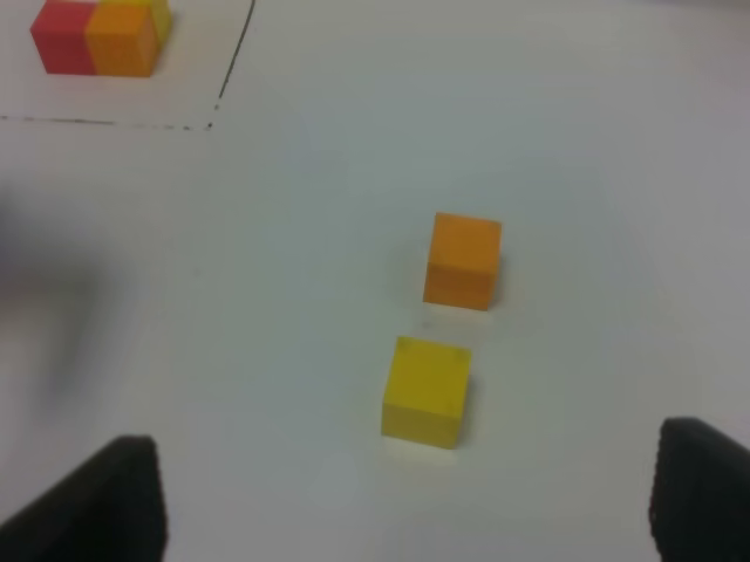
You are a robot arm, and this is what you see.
[request] Give the lateral move that would center the gripper on the yellow cube at pixel (425,393).
[reply] 1.1 in right.
[request] Test item: indicate whether the orange cube at pixel (462,260) is located left or right of the gripper.
[reply] Right.
[request] how far do the fingers have to go forward to get to the yellow cube at pixel (425,393)
[reply] 8.3 in.
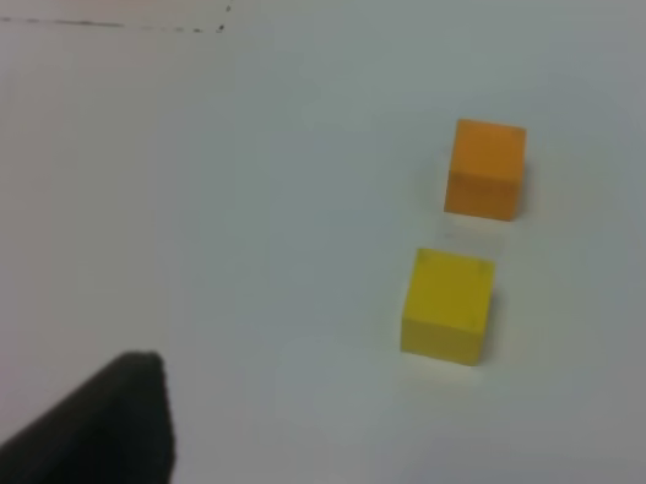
[request] Give the lateral move that would center the gripper on the orange cube.
[reply] 2.2 in right.
[request] how far do the fingers have to go forward to get to the orange cube
[reply] 11.3 in.
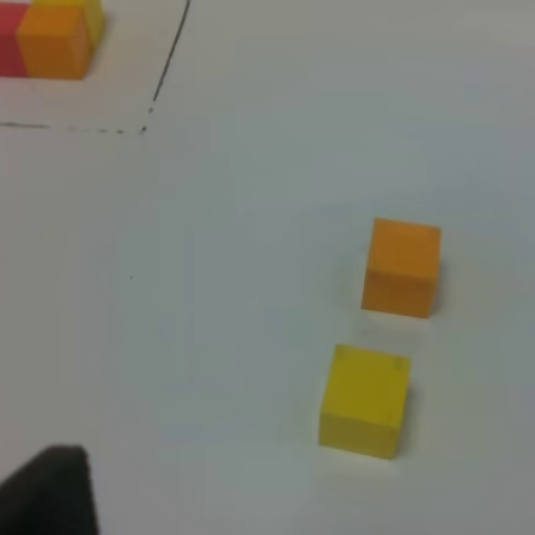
[request] Give the lateral move that would center the gripper on the orange cube at pixel (403,266).
[reply] 2.3 in right.
[request] how far do the fingers have to go forward to get to the yellow cube at pixel (364,400)
[reply] 8.4 in.
